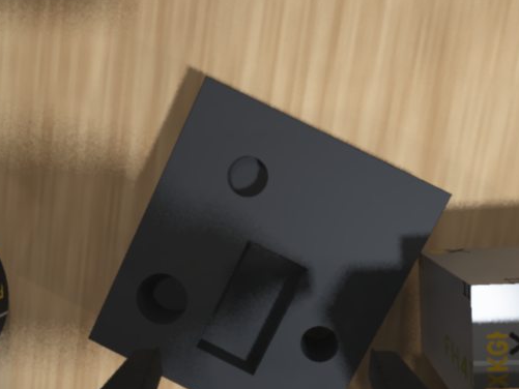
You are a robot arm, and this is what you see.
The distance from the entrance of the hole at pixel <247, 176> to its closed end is 0.9cm.
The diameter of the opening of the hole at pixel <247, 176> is 1.6cm.
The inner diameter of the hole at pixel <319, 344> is 1.5cm.
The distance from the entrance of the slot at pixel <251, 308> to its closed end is 0.9cm.
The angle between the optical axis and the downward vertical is 6°.
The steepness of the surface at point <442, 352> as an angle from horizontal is 90°.
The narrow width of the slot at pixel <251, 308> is 2.6cm.
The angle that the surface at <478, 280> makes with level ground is 89°.
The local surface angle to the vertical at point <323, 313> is 90°.
